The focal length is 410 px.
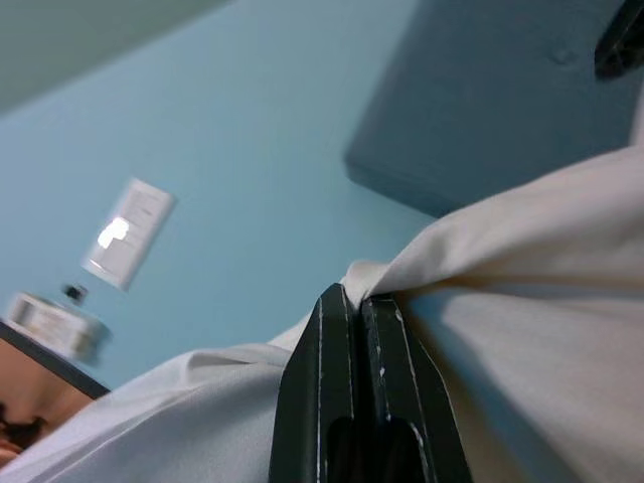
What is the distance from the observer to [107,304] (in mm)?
662

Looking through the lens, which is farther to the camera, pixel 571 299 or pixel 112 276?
pixel 112 276

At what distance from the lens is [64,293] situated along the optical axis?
70.5 cm

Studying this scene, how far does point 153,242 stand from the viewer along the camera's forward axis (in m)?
0.67

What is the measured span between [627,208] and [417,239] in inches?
1.73

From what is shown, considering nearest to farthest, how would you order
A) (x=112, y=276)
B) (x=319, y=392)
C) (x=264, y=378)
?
(x=319, y=392)
(x=264, y=378)
(x=112, y=276)

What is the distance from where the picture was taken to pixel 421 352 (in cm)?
7.9

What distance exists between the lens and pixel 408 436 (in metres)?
0.07

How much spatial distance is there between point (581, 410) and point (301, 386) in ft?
0.18

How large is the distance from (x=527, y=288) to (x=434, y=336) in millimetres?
25

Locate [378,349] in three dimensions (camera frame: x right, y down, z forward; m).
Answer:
(0.010, 0.021, 0.078)

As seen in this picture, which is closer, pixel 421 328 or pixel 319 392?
pixel 319 392

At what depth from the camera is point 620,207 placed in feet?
0.28

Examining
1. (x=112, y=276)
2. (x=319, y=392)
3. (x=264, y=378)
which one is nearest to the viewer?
(x=319, y=392)

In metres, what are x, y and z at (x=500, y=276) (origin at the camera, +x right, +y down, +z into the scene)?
(0.041, 0.008, 0.097)

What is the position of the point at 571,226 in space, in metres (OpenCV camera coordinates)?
(0.052, -0.003, 0.087)

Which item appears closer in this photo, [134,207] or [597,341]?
[597,341]

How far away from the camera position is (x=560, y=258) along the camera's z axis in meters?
0.09

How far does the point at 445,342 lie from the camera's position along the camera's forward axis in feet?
0.31

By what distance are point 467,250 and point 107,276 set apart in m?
0.71

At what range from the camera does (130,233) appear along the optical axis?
68.6 centimetres

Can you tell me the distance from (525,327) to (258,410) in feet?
0.20
